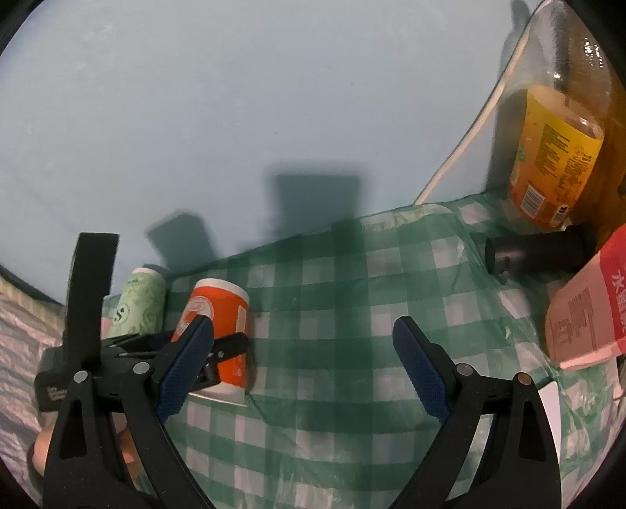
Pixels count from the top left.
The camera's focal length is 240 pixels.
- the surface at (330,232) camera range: 26.9 cm
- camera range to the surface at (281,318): 24.2 cm
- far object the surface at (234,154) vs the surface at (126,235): the surface at (126,235)
